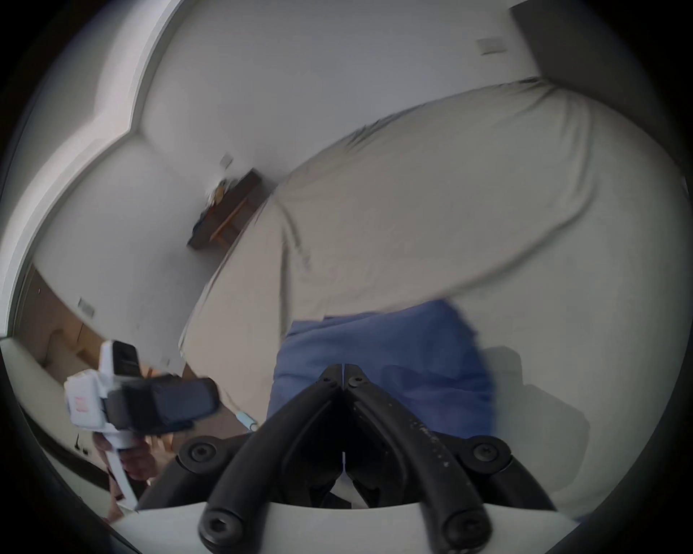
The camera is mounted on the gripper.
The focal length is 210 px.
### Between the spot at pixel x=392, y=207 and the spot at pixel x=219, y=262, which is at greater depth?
The spot at pixel x=219, y=262

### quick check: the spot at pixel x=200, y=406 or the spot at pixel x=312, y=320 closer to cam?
The spot at pixel x=200, y=406

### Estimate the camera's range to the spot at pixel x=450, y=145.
399 mm

